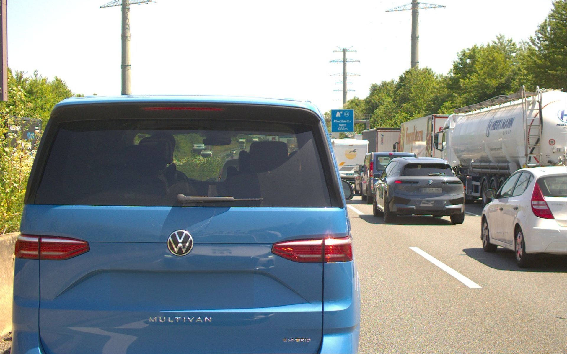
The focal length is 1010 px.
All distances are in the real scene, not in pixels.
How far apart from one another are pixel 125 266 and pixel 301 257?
0.87 meters

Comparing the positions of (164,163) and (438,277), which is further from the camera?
(438,277)

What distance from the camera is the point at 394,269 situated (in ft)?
47.1

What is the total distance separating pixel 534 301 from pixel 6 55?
20.9ft

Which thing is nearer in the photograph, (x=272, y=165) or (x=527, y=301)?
(x=272, y=165)

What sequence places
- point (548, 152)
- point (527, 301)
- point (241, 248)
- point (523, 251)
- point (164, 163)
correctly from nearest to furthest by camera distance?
point (241, 248)
point (164, 163)
point (527, 301)
point (523, 251)
point (548, 152)

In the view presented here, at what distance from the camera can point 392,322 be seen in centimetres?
965

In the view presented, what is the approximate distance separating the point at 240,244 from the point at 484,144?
32.6 metres

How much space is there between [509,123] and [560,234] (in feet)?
63.3

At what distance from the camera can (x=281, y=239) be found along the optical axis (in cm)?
502

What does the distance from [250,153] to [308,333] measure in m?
0.94

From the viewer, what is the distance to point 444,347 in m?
8.44

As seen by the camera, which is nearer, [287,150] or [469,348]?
[287,150]

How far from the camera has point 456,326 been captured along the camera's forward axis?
30.7 feet

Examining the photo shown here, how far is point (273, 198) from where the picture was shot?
5104mm

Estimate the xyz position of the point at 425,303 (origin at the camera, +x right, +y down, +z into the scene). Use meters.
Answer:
(1.56, 1.41, 10.96)

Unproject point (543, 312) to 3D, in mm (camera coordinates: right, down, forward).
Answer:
(2707, 1430, 10454)

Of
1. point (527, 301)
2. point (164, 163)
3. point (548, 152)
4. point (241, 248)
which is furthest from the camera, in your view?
point (548, 152)

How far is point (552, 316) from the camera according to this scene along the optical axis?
1022 centimetres

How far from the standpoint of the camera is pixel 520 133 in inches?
1221

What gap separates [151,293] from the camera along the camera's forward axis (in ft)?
16.5

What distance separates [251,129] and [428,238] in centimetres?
1590

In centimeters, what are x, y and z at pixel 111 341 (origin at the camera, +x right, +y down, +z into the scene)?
(-84, 83, 501)
